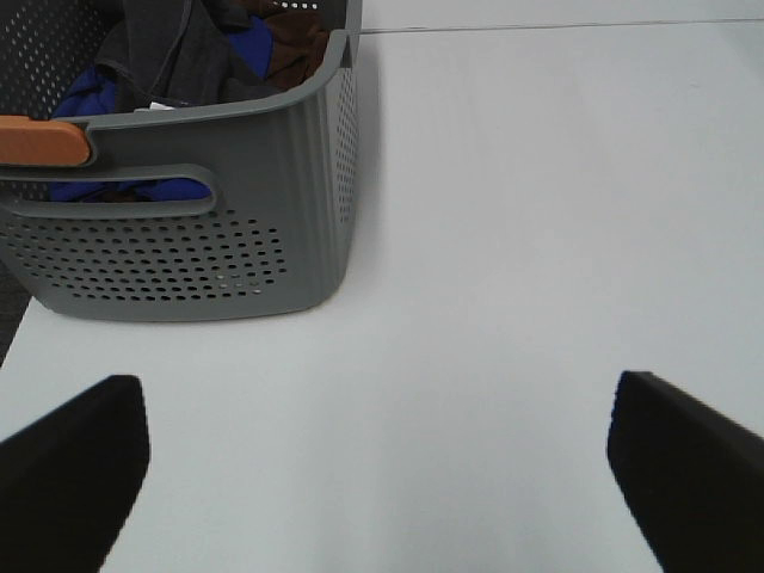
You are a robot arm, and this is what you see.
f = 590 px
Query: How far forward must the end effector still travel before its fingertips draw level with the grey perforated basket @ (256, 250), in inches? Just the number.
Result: 9.7
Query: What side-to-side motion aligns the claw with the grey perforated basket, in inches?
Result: 2.9 left
